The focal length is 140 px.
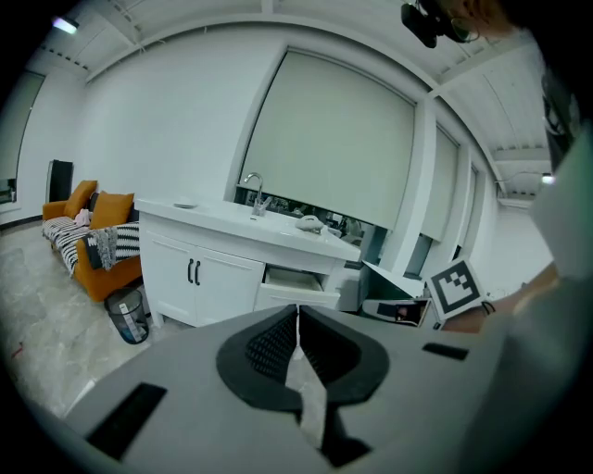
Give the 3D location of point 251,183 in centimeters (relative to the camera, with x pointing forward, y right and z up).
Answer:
(109.8, -37.2, 44.7)

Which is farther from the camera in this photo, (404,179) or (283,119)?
(404,179)

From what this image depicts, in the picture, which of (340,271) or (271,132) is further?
(271,132)

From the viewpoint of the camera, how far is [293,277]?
2.279 ft

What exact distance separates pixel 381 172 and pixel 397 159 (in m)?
0.276

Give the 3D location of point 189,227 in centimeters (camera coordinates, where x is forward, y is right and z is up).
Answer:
(49.4, -43.8, 4.1)

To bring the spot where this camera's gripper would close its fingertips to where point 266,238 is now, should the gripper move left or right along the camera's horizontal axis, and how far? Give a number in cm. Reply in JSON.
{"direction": "left", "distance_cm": 11.6}

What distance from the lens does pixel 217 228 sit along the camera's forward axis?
0.476m

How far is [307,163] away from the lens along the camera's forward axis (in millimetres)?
1095

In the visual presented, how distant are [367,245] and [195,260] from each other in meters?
1.805

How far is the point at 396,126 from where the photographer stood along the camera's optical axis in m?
1.069

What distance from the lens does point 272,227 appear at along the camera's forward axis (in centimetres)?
70.3

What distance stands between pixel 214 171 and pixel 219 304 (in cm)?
87.2

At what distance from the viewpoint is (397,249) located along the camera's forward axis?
123.1 centimetres

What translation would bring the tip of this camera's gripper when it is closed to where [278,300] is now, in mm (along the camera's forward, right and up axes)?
(350, -69, -167)

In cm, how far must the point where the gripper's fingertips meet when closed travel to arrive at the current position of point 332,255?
45.1

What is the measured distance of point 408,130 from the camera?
3.559 ft

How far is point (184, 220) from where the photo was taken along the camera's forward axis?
1.499 ft

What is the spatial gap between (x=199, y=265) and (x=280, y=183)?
0.862m

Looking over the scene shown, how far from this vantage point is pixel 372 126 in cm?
105.7

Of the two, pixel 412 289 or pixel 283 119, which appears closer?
pixel 412 289

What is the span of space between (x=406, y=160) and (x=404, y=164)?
0.057m

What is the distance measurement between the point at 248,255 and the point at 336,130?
4.165ft

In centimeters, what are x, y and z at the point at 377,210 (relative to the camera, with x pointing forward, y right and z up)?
(125.1, 80.0, 26.2)

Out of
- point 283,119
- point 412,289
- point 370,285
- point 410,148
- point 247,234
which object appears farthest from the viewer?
point 410,148

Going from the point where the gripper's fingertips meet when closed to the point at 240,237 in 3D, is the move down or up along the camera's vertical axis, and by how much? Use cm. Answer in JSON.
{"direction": "up", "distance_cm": 5.2}

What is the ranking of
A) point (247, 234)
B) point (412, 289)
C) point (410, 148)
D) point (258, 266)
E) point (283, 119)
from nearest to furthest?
point (247, 234) < point (258, 266) < point (412, 289) < point (283, 119) < point (410, 148)
